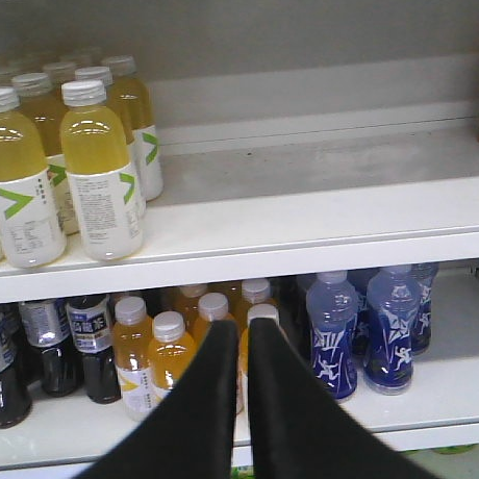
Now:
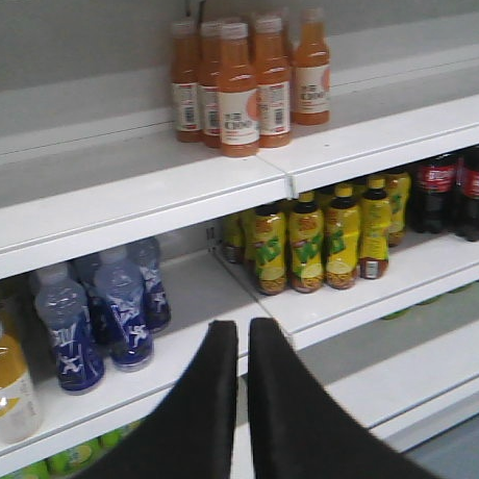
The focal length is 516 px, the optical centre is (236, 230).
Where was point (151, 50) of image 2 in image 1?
[466, 35]
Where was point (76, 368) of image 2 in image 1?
[333, 375]
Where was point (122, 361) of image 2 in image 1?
[377, 380]
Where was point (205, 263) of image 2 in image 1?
[468, 286]
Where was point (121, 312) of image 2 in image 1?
[391, 330]
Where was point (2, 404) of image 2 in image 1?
hidden
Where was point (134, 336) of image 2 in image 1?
[398, 359]
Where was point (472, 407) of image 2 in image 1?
out of view
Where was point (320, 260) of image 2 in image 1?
out of view
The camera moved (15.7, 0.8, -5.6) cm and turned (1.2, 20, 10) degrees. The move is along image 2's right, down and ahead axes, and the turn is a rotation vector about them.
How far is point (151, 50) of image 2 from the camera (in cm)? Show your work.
In image 1: (466, 35)
Lens distortion: small
Without the rotation = (466, 35) rotated by (-1.2, -20, -10) degrees = (240, 42)
Disparity in x = 240 - 151 = 89 px
Pixels from centre = 240 - 236 = 4 px
Depth = (focal length · move right - pixels from centre · move ahead) / disparity = (516 · 15.7 - 4 · (-5.6)) / 89 = (8101.2 - (-22.4)) / 89 = 8123.6 / 89 = 91.3 cm
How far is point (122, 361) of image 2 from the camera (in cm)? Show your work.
In image 1: (377, 380)
Lens distortion: small
Without the rotation = (377, 380) rotated by (-1.2, -20, -10) degrees = (218, 375)
Disparity in x = 218 - 122 = 96 px
Pixels from centre = 218 - 236 = -18 px
Depth = (focal length · move right - pixels from centre · move ahead) / disparity = (516 · 15.7 - (-18) · (-5.6)) / 96 = (8101.2 - 100.8) / 96 = 8000.4 / 96 = 83.3 cm
